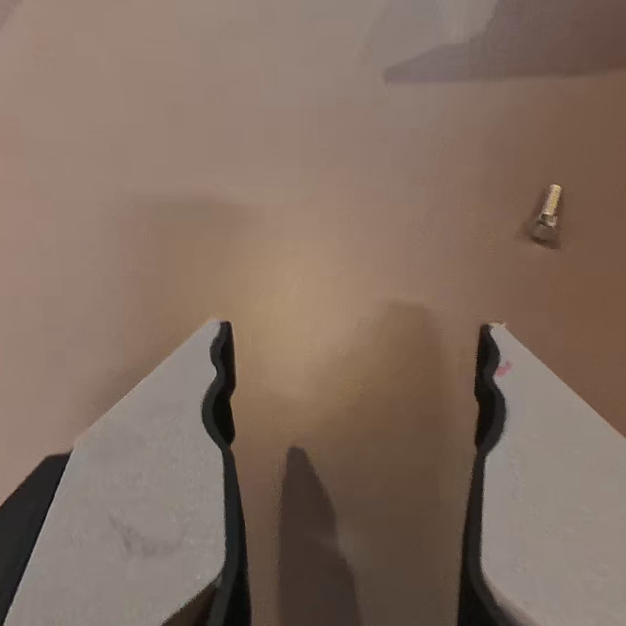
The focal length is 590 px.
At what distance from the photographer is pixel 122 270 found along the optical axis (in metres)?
0.229

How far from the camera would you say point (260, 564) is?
0.587 feet

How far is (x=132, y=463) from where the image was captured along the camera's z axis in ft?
0.295

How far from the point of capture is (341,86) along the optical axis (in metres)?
0.248

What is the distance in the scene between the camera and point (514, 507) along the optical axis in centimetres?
7.7

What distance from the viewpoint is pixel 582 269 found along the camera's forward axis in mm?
202

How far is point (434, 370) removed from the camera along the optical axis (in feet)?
0.642
